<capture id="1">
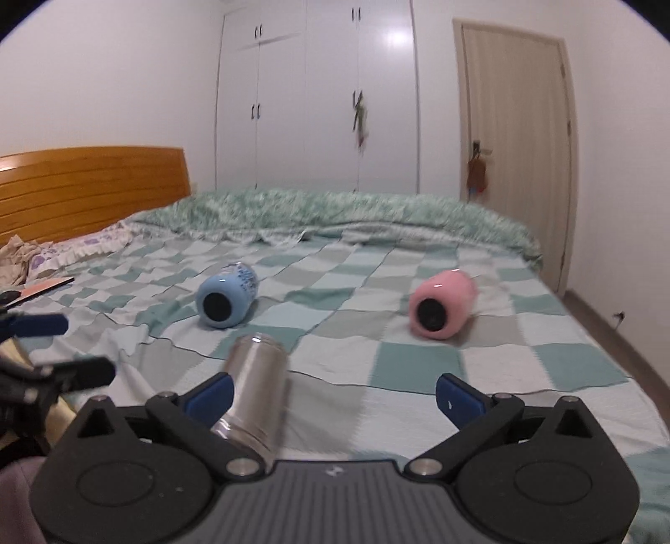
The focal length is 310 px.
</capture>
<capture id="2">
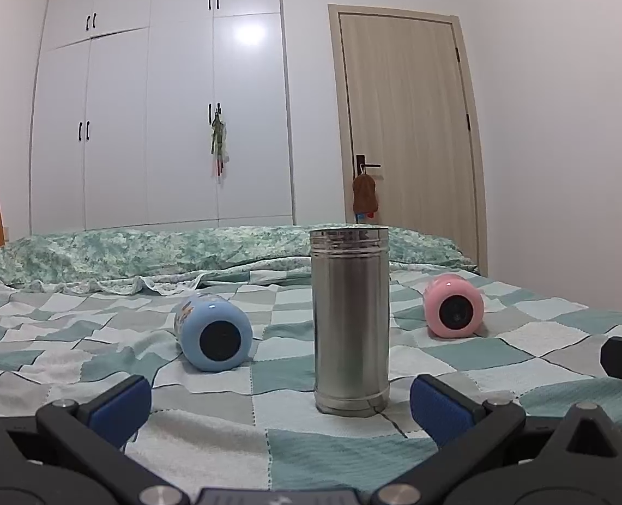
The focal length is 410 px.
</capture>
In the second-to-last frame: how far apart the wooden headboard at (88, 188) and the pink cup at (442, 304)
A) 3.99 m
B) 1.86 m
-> B) 1.86 m
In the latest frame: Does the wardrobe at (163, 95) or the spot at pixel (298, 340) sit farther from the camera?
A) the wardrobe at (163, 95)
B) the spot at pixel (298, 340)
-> A) the wardrobe at (163, 95)
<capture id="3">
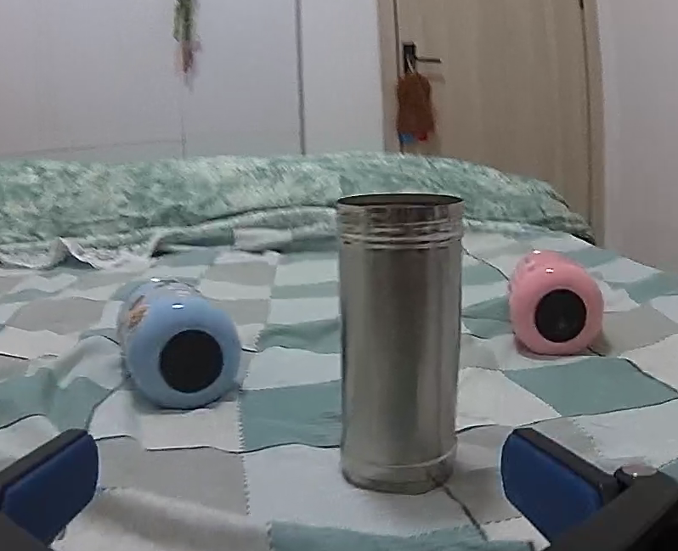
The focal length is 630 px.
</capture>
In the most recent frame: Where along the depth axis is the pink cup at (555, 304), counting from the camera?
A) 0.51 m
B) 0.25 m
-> A) 0.51 m
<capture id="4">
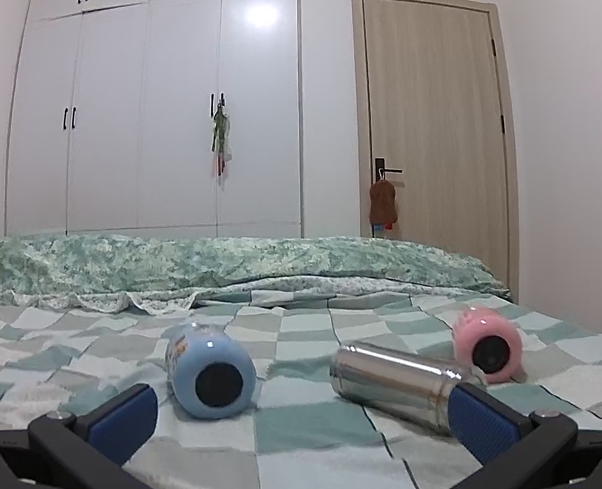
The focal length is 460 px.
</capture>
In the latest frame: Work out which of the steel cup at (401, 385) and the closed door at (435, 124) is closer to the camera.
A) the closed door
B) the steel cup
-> B) the steel cup
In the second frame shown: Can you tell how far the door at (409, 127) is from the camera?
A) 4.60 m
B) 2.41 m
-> B) 2.41 m
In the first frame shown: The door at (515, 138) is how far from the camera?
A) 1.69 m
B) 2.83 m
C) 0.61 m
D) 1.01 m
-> A) 1.69 m
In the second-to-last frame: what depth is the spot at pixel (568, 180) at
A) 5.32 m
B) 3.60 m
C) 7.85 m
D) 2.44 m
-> D) 2.44 m
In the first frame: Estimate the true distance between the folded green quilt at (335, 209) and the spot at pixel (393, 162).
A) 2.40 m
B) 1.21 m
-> B) 1.21 m
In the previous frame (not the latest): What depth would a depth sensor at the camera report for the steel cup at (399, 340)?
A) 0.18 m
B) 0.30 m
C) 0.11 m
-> B) 0.30 m
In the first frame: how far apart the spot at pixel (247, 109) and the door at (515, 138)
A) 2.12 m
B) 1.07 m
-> A) 2.12 m
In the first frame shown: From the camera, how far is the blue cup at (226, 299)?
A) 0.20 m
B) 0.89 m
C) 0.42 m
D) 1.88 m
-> C) 0.42 m
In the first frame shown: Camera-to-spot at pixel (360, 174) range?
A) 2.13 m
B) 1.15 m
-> A) 2.13 m
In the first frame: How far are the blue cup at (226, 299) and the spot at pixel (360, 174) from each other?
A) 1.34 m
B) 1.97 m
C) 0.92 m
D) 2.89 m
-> B) 1.97 m
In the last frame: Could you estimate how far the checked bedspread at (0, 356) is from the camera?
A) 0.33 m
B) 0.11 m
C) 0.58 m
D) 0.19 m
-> C) 0.58 m
